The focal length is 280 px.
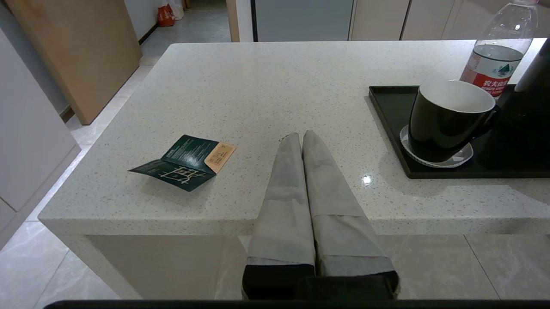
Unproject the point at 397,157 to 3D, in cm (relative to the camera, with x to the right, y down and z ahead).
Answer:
(18.3, 0.0, 42.5)

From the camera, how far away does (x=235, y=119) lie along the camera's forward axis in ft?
1.658

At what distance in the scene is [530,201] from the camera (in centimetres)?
36.2

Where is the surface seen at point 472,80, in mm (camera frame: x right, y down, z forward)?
(303, -120, 432)

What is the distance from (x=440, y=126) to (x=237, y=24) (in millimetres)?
2040

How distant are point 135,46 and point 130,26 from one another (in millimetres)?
183

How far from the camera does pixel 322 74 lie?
0.636 meters

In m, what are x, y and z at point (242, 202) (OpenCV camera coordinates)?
(-0.044, 0.058, 0.365)

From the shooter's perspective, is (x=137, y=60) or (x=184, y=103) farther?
(x=137, y=60)

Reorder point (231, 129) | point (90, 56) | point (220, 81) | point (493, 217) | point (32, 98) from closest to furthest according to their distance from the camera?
point (493, 217), point (231, 129), point (220, 81), point (32, 98), point (90, 56)

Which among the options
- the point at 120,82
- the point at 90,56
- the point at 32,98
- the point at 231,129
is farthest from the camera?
the point at 120,82

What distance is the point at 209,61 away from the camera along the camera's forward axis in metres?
0.701

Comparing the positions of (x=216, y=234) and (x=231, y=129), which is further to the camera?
(x=231, y=129)

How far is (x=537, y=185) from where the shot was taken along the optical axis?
0.384m

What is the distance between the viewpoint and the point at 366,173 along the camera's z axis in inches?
15.87

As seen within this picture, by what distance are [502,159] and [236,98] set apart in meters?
0.458

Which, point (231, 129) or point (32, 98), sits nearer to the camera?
point (231, 129)

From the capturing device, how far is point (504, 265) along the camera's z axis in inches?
45.56

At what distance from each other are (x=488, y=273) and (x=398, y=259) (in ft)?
1.168

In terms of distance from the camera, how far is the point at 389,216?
347 millimetres

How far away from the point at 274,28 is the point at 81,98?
141.4 centimetres

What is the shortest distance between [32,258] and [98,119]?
115.0 cm

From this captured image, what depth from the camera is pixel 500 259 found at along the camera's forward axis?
1.175m
